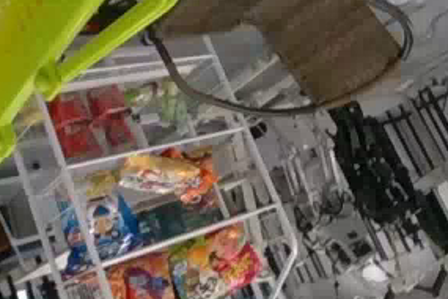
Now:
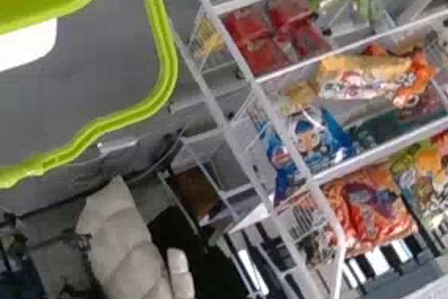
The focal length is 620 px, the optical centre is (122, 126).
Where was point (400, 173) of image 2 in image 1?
[174, 263]
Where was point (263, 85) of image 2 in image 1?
[73, 171]
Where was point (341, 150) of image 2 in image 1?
[129, 236]
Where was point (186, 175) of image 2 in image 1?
out of view
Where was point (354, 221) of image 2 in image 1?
out of view
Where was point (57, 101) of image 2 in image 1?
out of view
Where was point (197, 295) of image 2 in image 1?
out of view
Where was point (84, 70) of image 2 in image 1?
out of view
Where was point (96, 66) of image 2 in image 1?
out of view
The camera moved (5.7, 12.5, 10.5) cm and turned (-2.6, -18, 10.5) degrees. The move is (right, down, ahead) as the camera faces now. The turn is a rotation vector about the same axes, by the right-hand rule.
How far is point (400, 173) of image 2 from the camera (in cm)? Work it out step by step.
Match in image 1: (174, 263)
Lens distortion: small
Without the rotation = (174, 263) rotated by (2.6, 18, -10.5) degrees = (404, 213)
Shift in y = 213 - 173 = 40 px
Pixels from centre = 213 - 126 = 87 px
Depth = (focal length * move down - pixels from centre * move ahead) / shift = (620 * 12.5 - 87 * 10.5) / 40 = (7750 - 913.5) / 40 = 6836.5 / 40 = 170.9 cm
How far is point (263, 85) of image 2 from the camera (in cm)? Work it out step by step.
Match in image 1: (73, 171)
Lens distortion: small
Without the rotation = (73, 171) rotated by (2.6, 18, -10.5) degrees = (276, 134)
Shift in y = 134 - 85 = 49 px
Pixels from centre = 134 - 126 = 8 px
Depth = (focal length * move down - pixels from centre * move ahead) / shift = (620 * 12.5 - 8 * 10.5) / 49 = (7750 - 84) / 49 = 7666 / 49 = 156.4 cm
